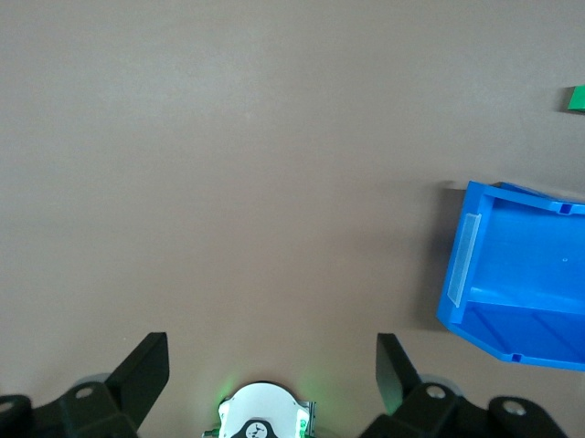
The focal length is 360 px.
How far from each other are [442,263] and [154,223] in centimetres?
51.8

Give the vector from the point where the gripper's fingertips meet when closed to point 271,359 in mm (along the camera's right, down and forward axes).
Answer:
(-37, 209, 534)

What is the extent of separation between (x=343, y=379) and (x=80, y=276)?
0.549 metres

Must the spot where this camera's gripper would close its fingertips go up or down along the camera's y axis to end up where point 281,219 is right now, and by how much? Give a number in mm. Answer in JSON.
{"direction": "up", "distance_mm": 68}

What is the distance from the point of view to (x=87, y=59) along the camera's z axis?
57.0 cm

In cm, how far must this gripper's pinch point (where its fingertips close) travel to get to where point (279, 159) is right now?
46.1

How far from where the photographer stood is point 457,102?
55.0 centimetres

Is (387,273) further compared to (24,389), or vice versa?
(24,389)

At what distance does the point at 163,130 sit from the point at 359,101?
328 mm

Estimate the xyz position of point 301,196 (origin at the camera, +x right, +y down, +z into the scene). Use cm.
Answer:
(1.0, -4.5, 60.7)

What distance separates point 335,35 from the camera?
1.760ft

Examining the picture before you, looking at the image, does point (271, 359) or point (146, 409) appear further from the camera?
point (271, 359)

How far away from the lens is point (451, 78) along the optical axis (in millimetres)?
542

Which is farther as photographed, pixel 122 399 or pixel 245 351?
pixel 245 351

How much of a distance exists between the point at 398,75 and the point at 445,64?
71 millimetres

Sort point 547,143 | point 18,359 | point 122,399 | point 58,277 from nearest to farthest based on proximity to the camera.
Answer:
point 122,399 → point 547,143 → point 58,277 → point 18,359

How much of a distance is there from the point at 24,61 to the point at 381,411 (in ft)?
2.980

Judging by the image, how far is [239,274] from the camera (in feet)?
2.142

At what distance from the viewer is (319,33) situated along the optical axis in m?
0.538

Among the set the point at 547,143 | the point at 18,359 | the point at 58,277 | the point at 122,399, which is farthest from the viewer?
the point at 18,359

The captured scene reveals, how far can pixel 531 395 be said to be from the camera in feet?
2.228

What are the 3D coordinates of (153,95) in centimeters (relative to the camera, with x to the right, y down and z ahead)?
(-23.3, -21.0, 57.9)

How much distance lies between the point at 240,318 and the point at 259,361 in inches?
3.96

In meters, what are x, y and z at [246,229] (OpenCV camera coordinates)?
(-0.086, 0.012, 0.629)

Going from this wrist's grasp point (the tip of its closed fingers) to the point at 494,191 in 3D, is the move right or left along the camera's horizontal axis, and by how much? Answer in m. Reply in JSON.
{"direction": "right", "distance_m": 0.295}

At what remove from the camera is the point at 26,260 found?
26.57 inches

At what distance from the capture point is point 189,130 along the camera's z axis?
59.0 centimetres
